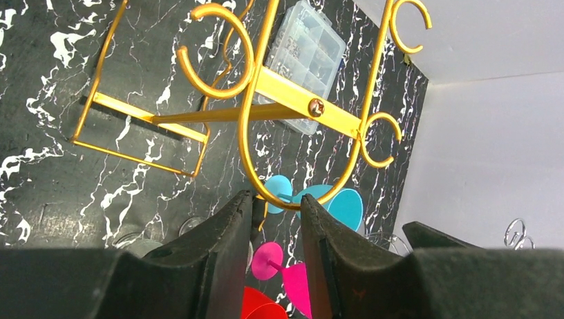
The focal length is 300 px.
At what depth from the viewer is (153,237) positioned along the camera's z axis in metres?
0.433

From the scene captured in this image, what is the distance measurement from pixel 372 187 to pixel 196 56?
0.543 m

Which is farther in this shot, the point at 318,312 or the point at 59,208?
the point at 59,208

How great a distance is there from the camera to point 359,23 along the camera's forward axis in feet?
2.233

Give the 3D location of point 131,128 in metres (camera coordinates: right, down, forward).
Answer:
(-0.203, -0.042, 0.401)

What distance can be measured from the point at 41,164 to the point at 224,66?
280mm

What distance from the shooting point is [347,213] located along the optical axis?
1.574 ft

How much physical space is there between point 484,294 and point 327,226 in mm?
67

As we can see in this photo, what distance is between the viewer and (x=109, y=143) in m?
0.386

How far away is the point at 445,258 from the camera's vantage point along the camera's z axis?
33mm

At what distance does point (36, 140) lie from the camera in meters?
0.337

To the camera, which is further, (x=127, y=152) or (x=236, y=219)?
(x=127, y=152)

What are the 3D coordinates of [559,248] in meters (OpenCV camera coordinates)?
(0.586, 0.188, 0.627)

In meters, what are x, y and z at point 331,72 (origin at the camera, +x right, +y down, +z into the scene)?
(0.095, -0.168, 0.577)

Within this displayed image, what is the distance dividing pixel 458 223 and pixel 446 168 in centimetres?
15.4

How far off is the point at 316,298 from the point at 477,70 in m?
0.923

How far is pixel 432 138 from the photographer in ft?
2.902

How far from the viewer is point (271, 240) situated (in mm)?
578

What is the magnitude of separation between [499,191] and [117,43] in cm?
85.3

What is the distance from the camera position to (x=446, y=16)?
2.121ft

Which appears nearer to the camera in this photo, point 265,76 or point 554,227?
point 265,76

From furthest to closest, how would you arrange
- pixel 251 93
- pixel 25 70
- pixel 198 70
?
pixel 198 70
pixel 25 70
pixel 251 93

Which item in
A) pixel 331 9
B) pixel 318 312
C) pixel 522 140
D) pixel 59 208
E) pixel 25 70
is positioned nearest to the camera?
pixel 318 312
